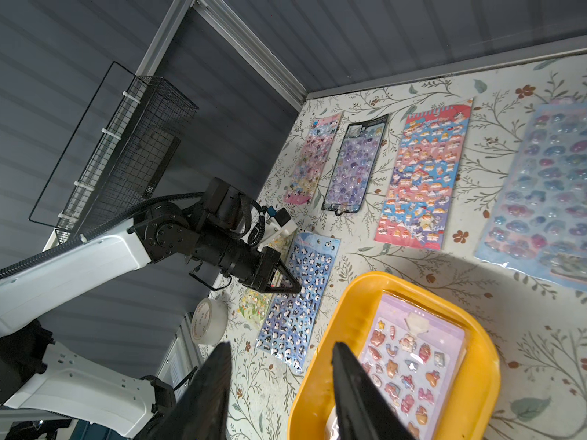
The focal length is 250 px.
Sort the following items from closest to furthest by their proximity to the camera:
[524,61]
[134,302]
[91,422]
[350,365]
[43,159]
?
1. [350,365]
2. [524,61]
3. [91,422]
4. [43,159]
5. [134,302]

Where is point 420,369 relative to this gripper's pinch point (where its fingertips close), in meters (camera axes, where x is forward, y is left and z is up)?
(0.182, -0.141, -0.102)

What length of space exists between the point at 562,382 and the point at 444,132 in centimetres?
29.8

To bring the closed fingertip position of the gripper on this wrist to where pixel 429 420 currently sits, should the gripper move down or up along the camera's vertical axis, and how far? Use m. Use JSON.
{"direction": "down", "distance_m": 0.137}

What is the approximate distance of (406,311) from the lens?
30.7cm

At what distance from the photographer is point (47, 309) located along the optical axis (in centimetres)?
28.7

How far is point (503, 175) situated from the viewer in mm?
309

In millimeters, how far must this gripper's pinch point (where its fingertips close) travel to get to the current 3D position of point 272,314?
424

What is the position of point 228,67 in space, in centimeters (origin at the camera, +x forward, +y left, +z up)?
(65.6, 17.7, 38.6)

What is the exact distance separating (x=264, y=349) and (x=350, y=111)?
1.654 feet

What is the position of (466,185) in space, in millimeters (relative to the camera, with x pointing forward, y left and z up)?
(336, -227, 43)

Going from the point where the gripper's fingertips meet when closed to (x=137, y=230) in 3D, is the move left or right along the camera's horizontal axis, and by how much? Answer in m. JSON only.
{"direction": "left", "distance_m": 0.191}

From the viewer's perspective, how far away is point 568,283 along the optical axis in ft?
0.792

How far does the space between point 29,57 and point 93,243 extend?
17.21 inches

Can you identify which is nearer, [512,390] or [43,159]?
[512,390]

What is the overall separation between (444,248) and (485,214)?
59mm

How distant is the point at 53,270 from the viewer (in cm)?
27.6

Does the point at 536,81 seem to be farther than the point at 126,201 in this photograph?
No

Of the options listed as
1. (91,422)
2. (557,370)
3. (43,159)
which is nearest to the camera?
(557,370)

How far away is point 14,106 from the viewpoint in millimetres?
448

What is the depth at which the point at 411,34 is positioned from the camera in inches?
16.66

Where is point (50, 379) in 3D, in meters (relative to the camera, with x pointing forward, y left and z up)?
(0.315, 0.323, -0.197)

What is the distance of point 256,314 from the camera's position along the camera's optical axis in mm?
535

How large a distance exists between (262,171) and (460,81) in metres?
0.533

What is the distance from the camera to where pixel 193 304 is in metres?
0.766

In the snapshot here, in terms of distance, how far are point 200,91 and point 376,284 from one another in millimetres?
608
